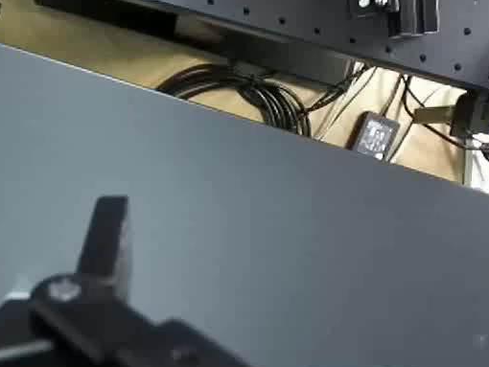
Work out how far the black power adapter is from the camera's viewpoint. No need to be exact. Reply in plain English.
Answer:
Looks like 1.33 m.
